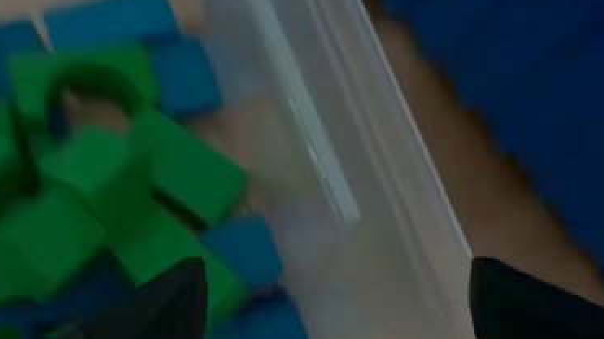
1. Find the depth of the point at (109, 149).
It's 21 cm away.
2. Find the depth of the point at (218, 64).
It's 29 cm away.
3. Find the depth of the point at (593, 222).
It's 25 cm away.
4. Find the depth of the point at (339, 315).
It's 26 cm away.
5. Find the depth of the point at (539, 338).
It's 8 cm away.
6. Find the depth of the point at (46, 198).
It's 21 cm away.
